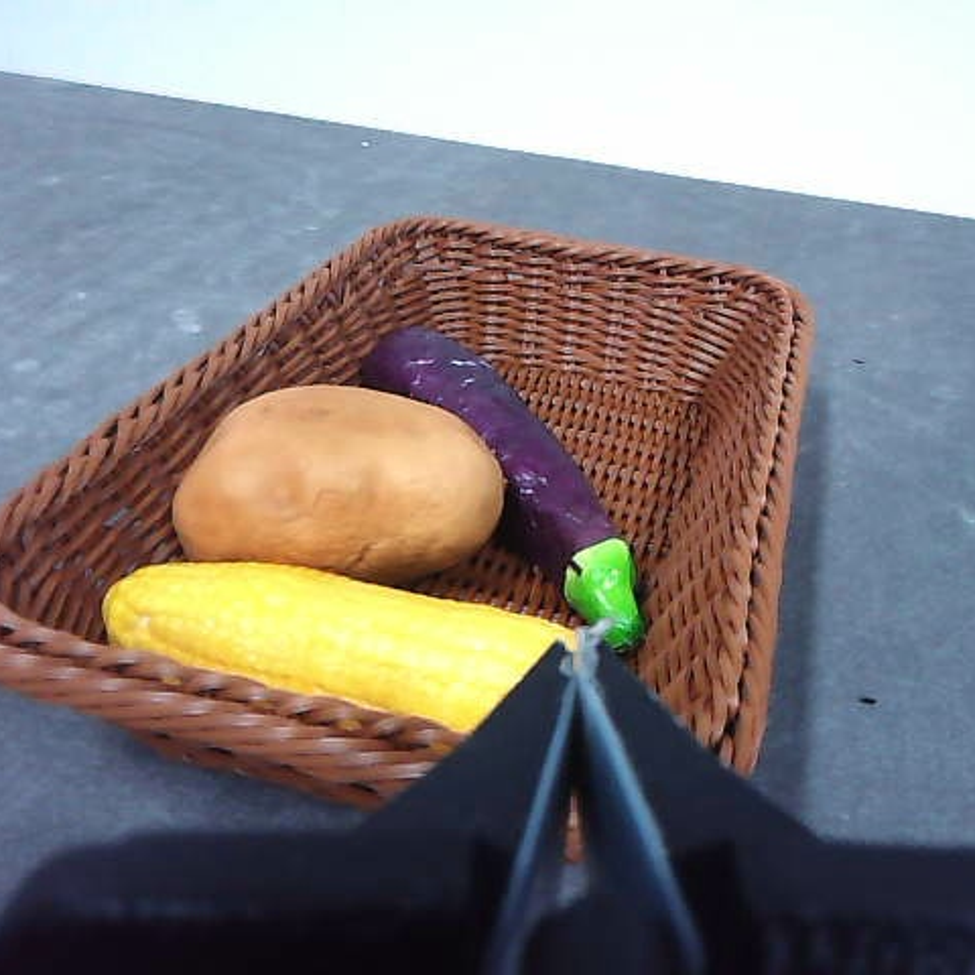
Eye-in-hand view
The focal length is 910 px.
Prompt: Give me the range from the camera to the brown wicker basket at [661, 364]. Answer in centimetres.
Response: 40.1 centimetres

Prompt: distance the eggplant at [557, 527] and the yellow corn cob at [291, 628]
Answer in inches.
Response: 3.5 inches

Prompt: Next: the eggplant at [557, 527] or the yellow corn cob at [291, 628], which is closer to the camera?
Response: the yellow corn cob

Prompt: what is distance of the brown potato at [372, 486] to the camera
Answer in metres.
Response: 0.251 metres

